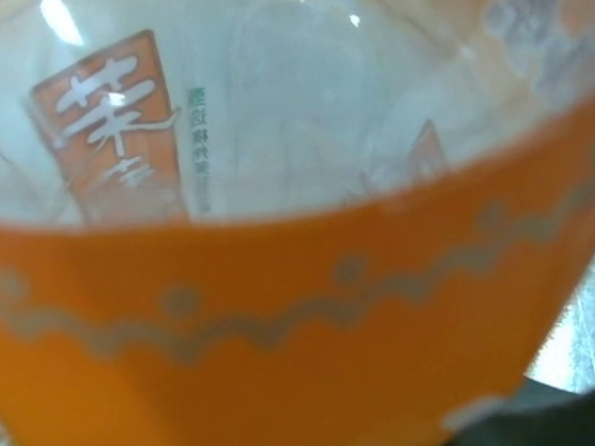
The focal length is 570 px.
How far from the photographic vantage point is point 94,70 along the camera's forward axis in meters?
0.386

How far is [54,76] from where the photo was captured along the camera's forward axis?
1.269 ft

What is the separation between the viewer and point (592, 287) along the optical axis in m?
0.273

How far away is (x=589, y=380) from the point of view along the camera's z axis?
27.4 cm
